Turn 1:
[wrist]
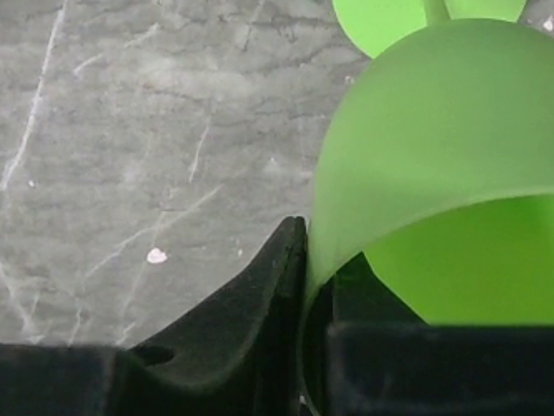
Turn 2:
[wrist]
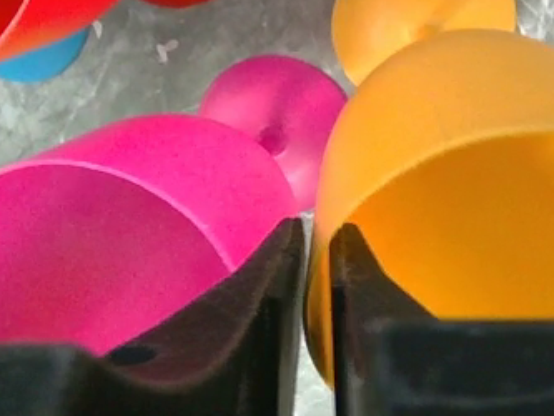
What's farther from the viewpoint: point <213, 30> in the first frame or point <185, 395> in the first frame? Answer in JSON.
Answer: {"answer": "point <213, 30> in the first frame"}
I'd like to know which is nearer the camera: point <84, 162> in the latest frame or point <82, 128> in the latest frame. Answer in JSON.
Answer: {"answer": "point <84, 162> in the latest frame"}
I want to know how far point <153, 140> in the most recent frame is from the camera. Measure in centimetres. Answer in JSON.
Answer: {"answer_cm": 15.3}
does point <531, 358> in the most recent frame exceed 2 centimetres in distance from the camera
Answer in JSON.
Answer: {"answer": true}
